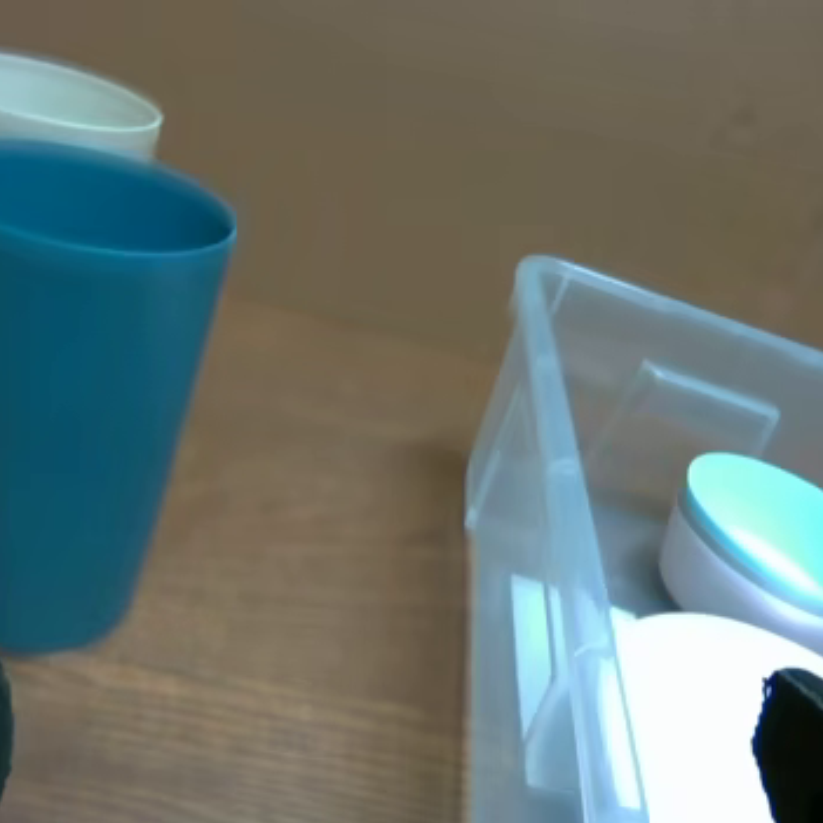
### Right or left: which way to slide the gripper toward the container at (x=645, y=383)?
The container at (x=645, y=383) is positioned to the gripper's right.

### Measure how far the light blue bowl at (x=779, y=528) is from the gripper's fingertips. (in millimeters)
From the fingertips, the distance to the light blue bowl at (x=779, y=528) comes to 382mm.

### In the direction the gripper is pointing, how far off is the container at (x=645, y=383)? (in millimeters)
Along where the gripper points, the separation between its tips and the container at (x=645, y=383) is 345mm.

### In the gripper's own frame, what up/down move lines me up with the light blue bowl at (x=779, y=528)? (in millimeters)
In the gripper's own frame, the vertical correction needed to align with the light blue bowl at (x=779, y=528) is 160mm down.

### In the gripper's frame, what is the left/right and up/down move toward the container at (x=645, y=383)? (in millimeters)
The alignment correction needed for the container at (x=645, y=383) in gripper coordinates is 152mm right and 104mm down.

